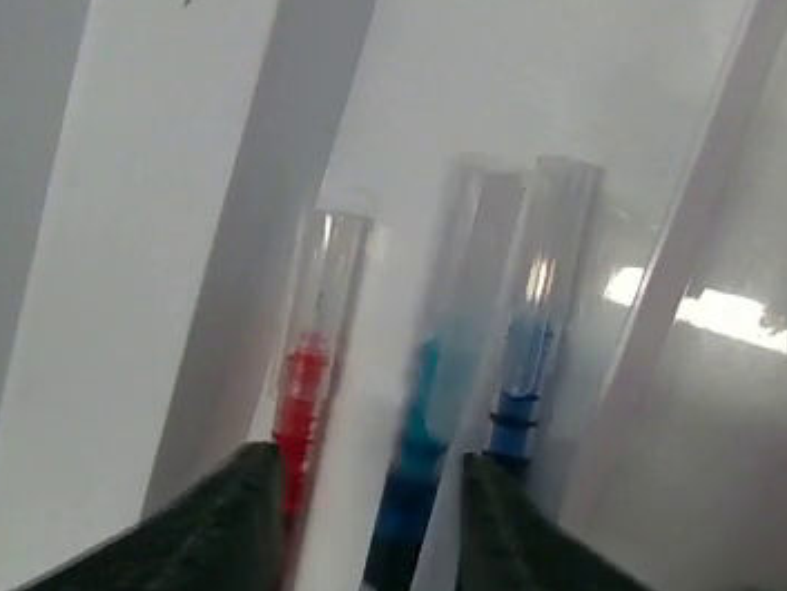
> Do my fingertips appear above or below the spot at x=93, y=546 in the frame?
above
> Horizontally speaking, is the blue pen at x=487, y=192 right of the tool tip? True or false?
true
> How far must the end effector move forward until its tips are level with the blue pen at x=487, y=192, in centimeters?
5.6 cm
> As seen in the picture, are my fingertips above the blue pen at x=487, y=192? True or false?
false
